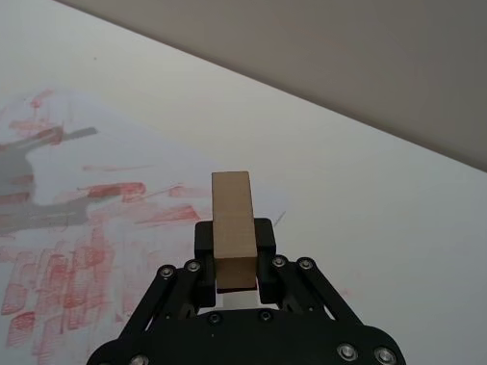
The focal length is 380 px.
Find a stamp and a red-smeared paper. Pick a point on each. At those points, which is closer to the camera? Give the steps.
Stamp: pixel (234, 225), depth ~ 15.5 cm
Red-smeared paper: pixel (33, 221), depth ~ 25.3 cm
Comparison: 15.5 < 25.3
Closer: stamp
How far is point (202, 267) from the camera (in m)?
0.14
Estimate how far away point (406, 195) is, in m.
0.29
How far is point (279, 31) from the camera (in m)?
0.39
